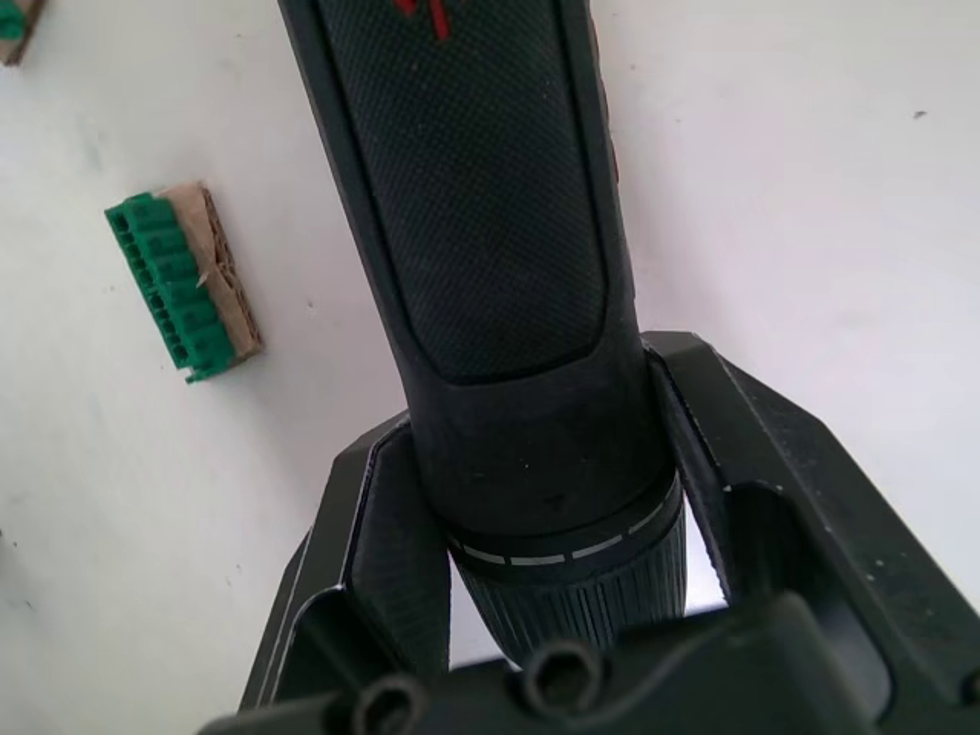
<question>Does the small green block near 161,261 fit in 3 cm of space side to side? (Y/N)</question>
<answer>Y.</answer>
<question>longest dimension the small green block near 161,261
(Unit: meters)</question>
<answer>~0.04 m.</answer>
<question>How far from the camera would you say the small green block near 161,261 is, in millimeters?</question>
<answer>~141 mm.</answer>
